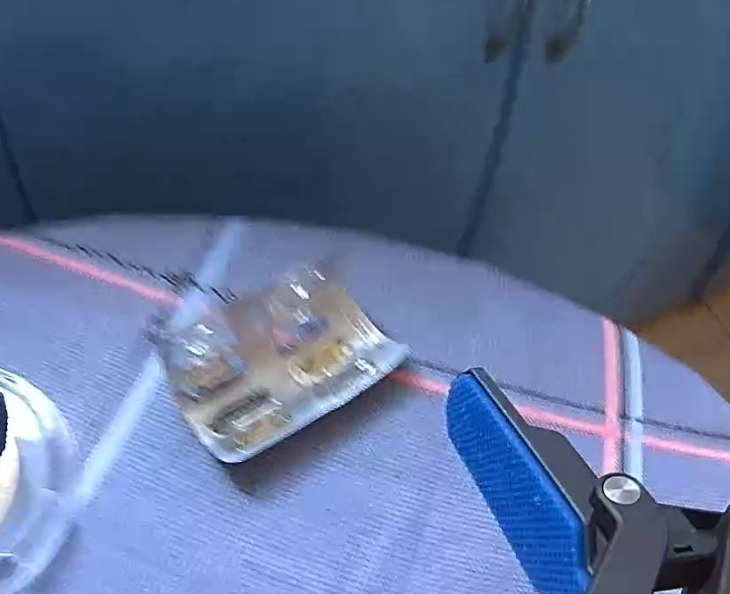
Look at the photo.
distance from camera to the spot at (261, 19) ... 28.4 cm.
camera range to the spot at (304, 14) ... 29.2 cm.
which farther the spot at (43, 99) vs the spot at (205, 178) ... The spot at (205, 178).
the spot at (285, 430) depth value ... 16.1 cm.
the spot at (448, 95) camera range ... 38.3 cm.
the spot at (89, 186) depth value ... 32.1 cm.
distance the spot at (285, 430) to the spot at (304, 14) ... 24.4 cm.
the spot at (448, 95)–the spot at (261, 19) distance ... 15.7 cm.
